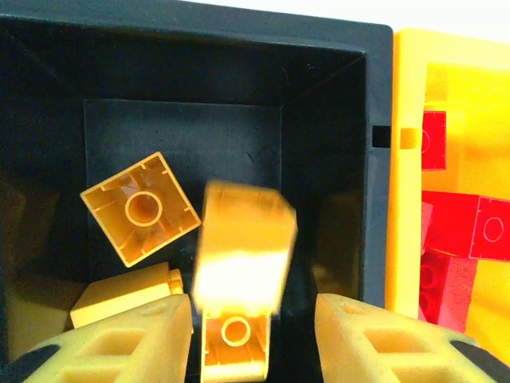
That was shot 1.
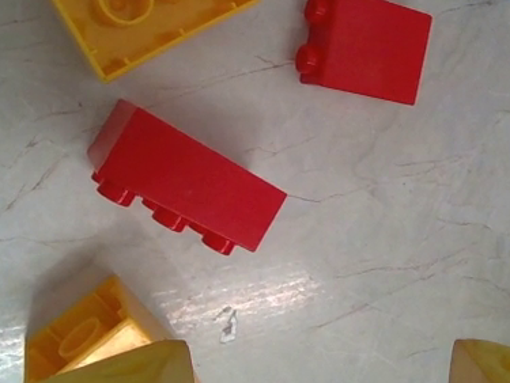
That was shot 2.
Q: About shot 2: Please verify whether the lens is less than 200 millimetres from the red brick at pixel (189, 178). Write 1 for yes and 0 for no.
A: 1
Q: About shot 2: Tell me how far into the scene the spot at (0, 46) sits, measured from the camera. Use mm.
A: 147
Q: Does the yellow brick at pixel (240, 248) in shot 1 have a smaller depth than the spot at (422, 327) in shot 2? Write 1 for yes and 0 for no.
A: 1
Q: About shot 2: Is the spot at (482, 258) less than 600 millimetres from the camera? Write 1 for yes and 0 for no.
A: 1
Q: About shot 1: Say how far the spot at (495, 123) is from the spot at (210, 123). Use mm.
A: 160
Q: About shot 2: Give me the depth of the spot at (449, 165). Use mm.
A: 211
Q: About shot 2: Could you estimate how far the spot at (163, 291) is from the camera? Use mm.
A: 179
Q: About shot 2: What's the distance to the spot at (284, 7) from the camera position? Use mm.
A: 171
